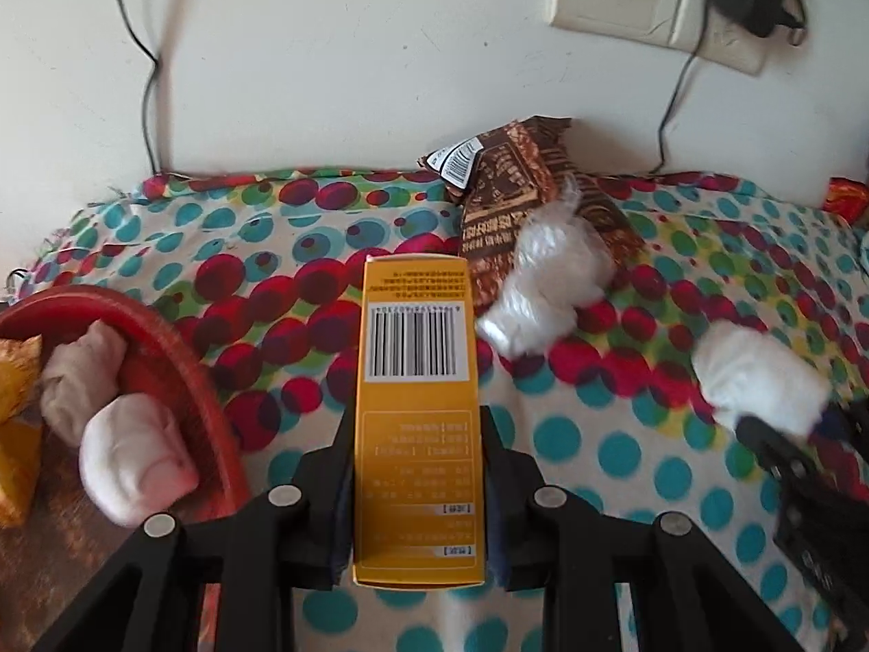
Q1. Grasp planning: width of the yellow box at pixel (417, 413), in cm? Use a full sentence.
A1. The yellow box at pixel (417, 413) is approximately 2.9cm in width.

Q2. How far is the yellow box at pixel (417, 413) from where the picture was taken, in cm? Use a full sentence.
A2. The yellow box at pixel (417, 413) has a depth from the camera of 9.8cm.

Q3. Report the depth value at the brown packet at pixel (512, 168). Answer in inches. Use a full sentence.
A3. Measured from the camera, the brown packet at pixel (512, 168) is 8.4in away.

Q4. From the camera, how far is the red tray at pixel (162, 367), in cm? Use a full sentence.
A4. The distance from the camera to the red tray at pixel (162, 367) is 20.9cm.

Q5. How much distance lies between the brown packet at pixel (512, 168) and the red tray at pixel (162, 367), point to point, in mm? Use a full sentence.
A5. distance from the brown packet at pixel (512, 168) to the red tray at pixel (162, 367) is roughly 225mm

